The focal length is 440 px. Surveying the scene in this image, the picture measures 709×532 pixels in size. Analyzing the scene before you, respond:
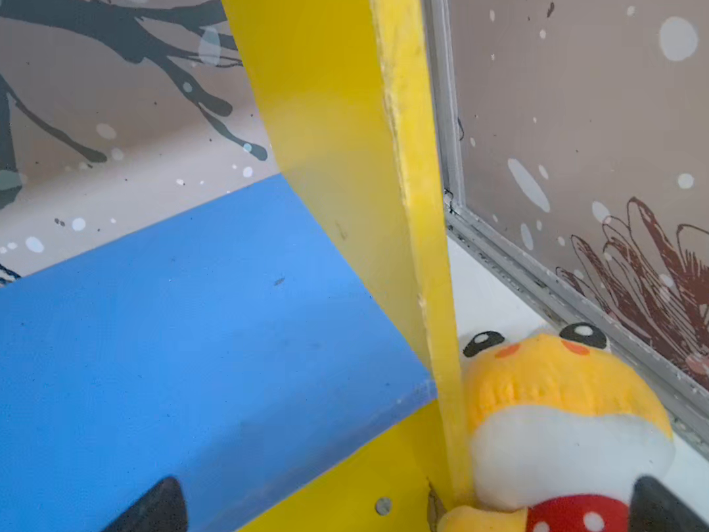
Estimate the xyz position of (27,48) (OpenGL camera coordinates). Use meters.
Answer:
(-0.251, 0.160, -0.372)

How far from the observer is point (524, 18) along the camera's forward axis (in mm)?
332

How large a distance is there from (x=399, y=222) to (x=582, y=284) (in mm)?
347

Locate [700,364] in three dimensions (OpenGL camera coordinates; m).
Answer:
(0.269, -0.072, -0.317)

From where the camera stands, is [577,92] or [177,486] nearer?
[177,486]

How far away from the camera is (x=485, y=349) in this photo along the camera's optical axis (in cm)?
27.1

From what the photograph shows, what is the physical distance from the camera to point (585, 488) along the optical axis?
0.198 meters

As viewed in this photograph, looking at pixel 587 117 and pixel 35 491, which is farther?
pixel 587 117

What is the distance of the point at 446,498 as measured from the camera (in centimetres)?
24.1

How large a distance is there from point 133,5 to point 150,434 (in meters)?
0.342

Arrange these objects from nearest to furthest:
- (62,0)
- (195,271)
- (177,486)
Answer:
(177,486), (195,271), (62,0)

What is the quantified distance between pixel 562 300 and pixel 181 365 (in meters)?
0.355

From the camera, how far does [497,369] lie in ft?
0.774

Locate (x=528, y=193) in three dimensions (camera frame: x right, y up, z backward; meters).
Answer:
(0.177, 0.068, -0.426)

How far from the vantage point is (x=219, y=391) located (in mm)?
189

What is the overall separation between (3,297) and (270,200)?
0.153 metres

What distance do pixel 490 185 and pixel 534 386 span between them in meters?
0.312

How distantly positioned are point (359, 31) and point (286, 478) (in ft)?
0.437

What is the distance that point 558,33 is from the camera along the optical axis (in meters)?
0.306

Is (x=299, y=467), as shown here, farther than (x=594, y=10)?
No

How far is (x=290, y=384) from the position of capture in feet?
0.600

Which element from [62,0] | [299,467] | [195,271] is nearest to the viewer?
[299,467]

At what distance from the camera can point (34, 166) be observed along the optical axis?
16.33 inches
